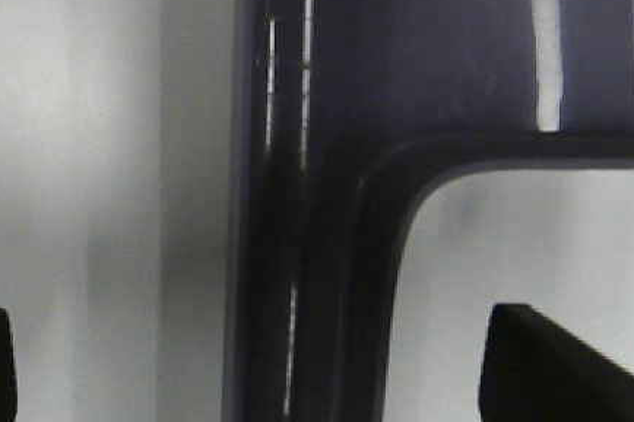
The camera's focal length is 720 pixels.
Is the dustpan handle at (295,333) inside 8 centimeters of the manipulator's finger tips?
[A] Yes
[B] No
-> [A]
